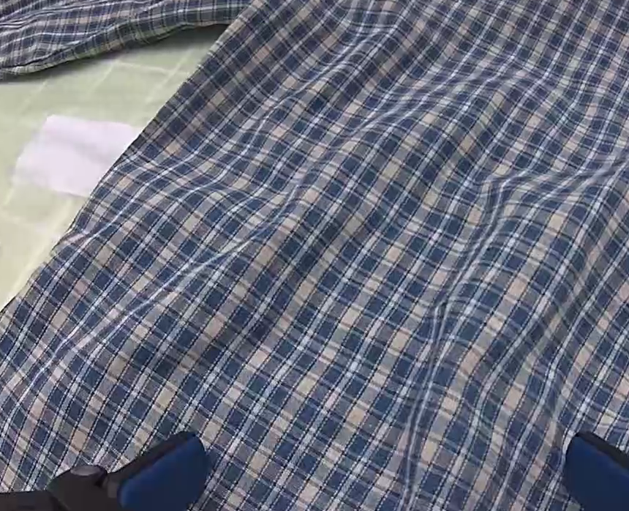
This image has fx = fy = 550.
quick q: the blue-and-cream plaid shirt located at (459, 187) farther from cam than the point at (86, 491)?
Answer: yes
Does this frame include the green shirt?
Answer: no
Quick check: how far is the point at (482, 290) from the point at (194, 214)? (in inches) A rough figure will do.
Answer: 4 inches
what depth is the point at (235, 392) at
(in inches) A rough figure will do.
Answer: 6 inches
